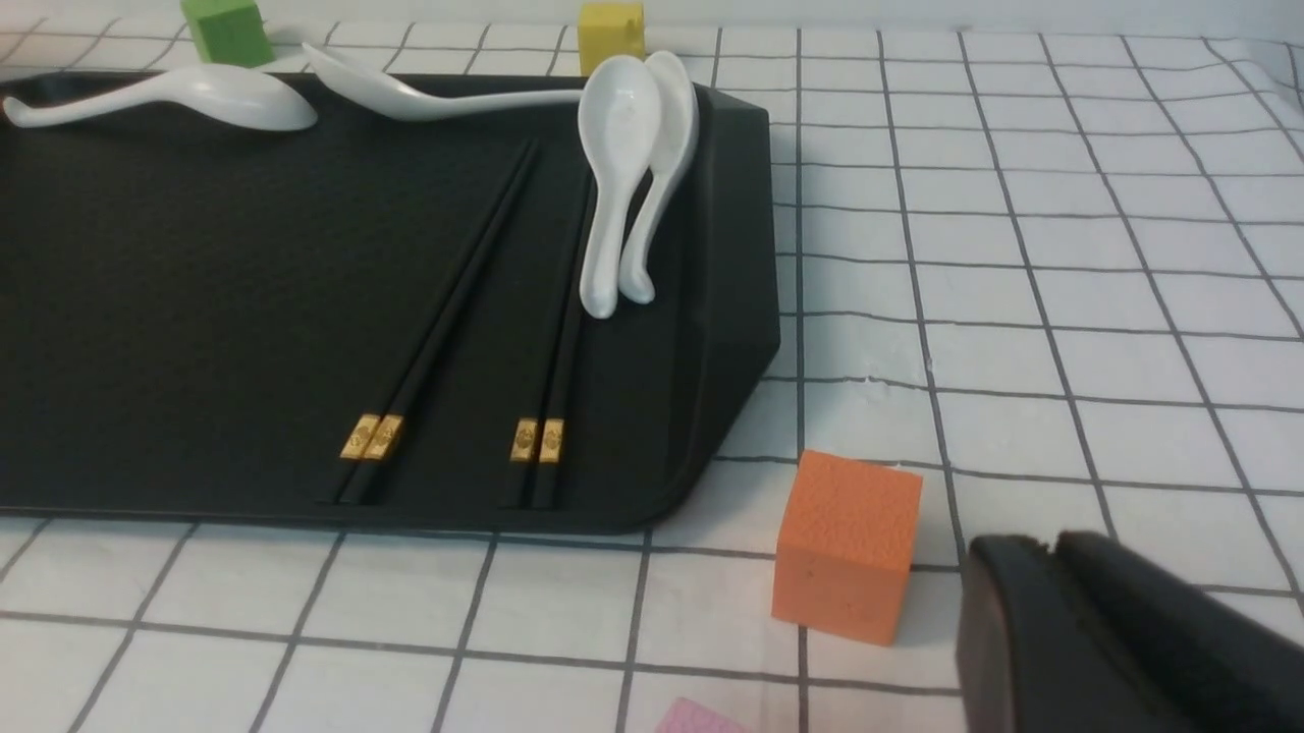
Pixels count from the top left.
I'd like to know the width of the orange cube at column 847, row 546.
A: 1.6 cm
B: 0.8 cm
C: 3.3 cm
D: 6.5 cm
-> C
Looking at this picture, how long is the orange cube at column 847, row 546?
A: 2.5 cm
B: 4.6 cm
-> B
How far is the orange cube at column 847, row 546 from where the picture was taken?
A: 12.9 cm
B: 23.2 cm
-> B
